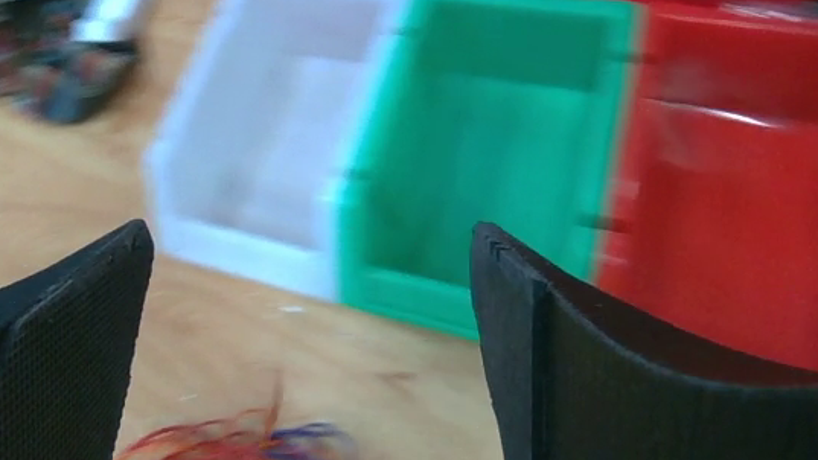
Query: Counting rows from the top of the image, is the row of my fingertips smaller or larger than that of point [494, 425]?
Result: Smaller
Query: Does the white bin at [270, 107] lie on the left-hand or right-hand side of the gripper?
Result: Left
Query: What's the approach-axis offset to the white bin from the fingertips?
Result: 0.242 m
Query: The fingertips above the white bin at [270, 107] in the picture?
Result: No
